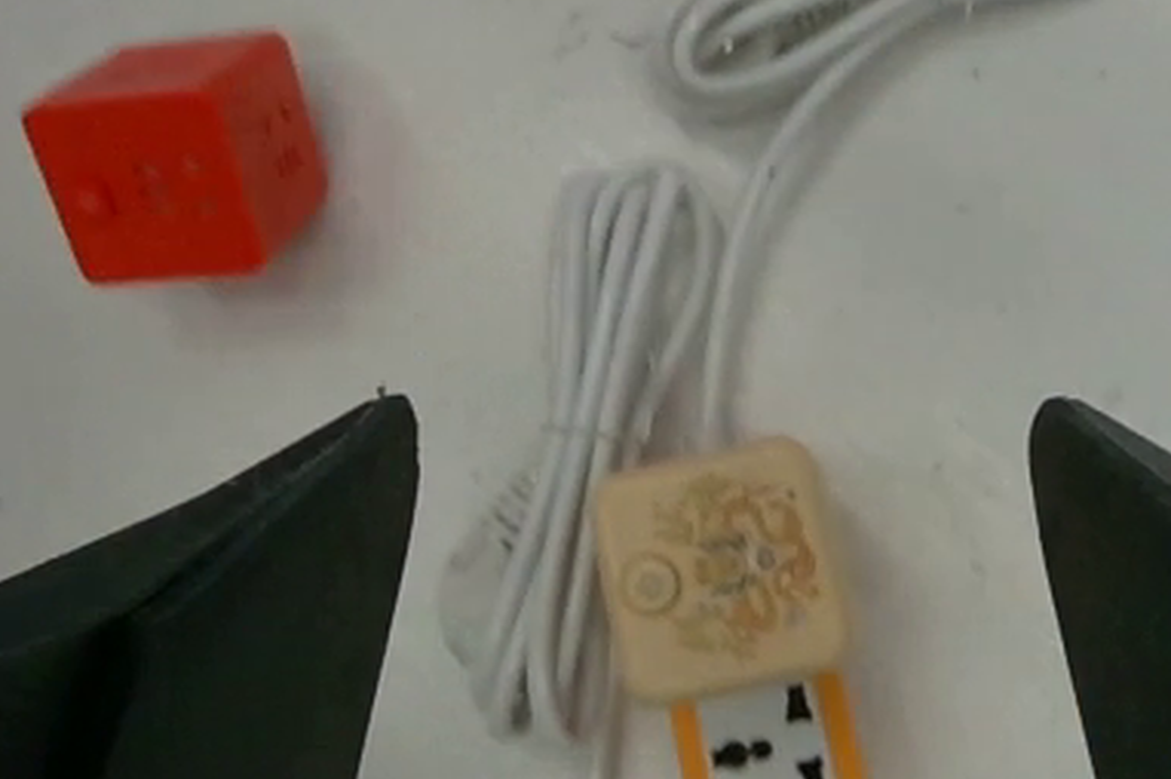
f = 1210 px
Q: Which way should someone move the orange socket strip so it appears centred left-to-right in the photo, with the camera unchanged?
a. right
b. left
A: b
Q: Check this for me: is the beige cube plug narrower than 20 mm?
a. No
b. Yes
A: a
Q: camera frame: the location of the orange socket strip @ (774, 768) relative to the beige cube plug @ (718, 556), as left/right, up/down, forward/back distances?
a. 15 mm right / 68 mm down / 45 mm forward
b. 15 mm right / 68 mm up / 45 mm forward
A: a
